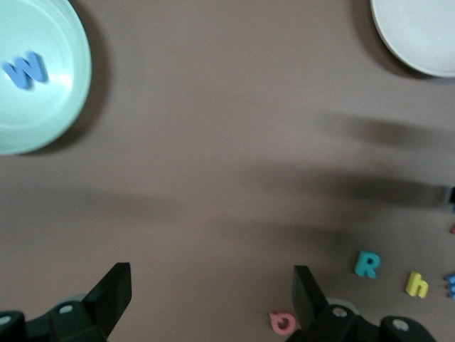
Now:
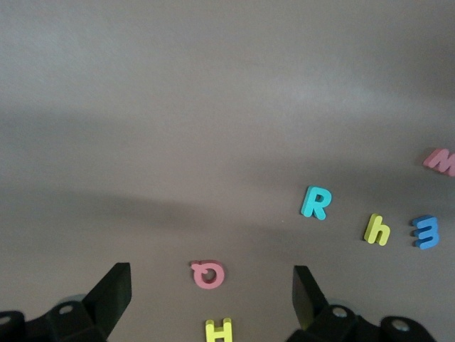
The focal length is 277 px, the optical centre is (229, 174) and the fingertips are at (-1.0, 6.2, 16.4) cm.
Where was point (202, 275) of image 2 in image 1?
[278, 322]
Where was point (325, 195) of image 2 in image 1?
[374, 259]
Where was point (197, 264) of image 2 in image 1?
[274, 314]
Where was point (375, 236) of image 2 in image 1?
[415, 289]
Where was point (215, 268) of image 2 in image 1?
[289, 318]
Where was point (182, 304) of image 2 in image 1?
out of view
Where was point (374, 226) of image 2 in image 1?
[414, 281]
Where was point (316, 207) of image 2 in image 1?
[368, 268]
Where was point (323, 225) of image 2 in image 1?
[373, 282]
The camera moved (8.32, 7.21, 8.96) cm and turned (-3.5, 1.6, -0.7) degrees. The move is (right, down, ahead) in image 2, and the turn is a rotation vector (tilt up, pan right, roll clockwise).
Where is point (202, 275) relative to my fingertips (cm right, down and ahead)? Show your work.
Match in image 1: (278, 322)
Lens distortion: small
With the camera's turn undone = (278, 322) rotated by (3.5, -1.6, 0.7) degrees = (267, 301)
Parallax in x = 267 - 202 = 65 px
Pixels from centre = 267 - 229 = 38 px
Depth = (focal length * move right - pixels from centre * move ahead) / parallax = (277 * 8.32 - 38 * 8.96) / 65 = (2304.64 - 340.48) / 65 = 1964.16 / 65 = 30.2 cm
Right of the camera = (x - centre x) * depth / focal length = (202 - 229) * 30.2 / 277 = -2.9 cm
Down from the camera = (y - centre y) * depth / focal length = (275 - 174) * 30.2 / 277 = 11.0 cm
Offset = (right, down, depth) - fingertips = (-2.9, 11.0, 30.2) - (-1.0, 6.2, 16.4) = (-1.9, 4.8, 13.8) cm
Between the fingers? no
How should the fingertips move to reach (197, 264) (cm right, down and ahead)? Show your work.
Match in image 1: (274, 314)
Lens distortion: small
With the camera's turn undone = (274, 314) rotated by (3.5, -1.6, 0.7) degrees = (263, 293)
Parallax in x = 263 - 197 = 66 px
Pixels from centre = 263 - 229 = 34 px
Depth = (focal length * move right - pixels from centre * move ahead) / parallax = (277 * 8.32 - 34 * 8.96) / 66 = (2304.64 - 304.64) / 66 = 2000 / 66 = 30.3 cm
Right of the camera ~ -3.6 cm
Down from the camera ~ 10.0 cm
Offset = (right, down, depth) - fingertips = (-3.6, 10.0, 30.3) - (-1.0, 6.2, 16.4) = (-2.6, 3.8, 13.9) cm
Between the fingers? no
